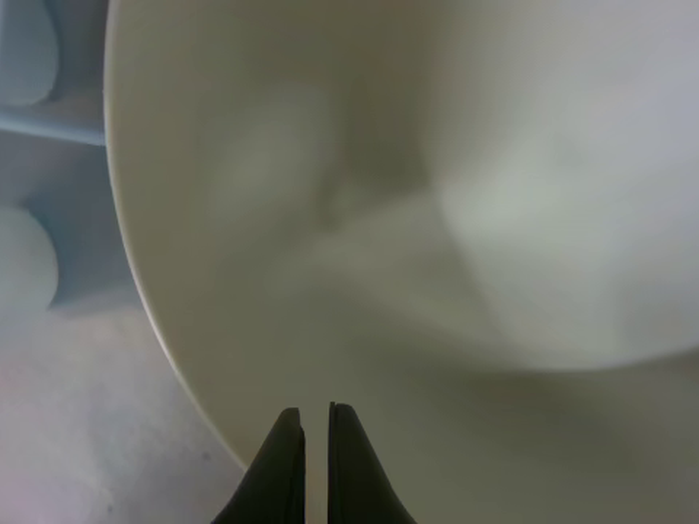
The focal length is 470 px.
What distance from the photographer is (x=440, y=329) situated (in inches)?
5.97

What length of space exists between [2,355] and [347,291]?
237 mm

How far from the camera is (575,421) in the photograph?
13.5cm

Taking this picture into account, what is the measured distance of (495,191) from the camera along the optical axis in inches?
5.86

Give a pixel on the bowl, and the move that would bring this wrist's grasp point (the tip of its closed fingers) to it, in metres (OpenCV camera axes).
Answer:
[455, 173], offset (0.042, -0.062, 0.057)

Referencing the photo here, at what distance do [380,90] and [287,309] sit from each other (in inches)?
2.86

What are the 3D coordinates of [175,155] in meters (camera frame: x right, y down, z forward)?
(-0.045, -0.027, 0.117)

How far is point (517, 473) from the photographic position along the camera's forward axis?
123mm

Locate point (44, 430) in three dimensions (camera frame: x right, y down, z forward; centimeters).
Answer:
(-17.7, 9.8, 25.7)

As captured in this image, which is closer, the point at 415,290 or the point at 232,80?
the point at 232,80

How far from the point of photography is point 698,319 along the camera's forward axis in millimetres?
136

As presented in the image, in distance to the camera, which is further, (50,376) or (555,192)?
(50,376)

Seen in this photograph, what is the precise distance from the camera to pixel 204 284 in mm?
121

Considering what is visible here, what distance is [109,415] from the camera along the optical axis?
0.233 m

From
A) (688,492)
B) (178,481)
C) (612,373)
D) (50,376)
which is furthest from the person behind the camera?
(50,376)

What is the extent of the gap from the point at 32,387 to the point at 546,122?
0.286 metres

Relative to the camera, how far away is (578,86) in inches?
5.36

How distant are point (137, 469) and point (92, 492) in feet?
0.146
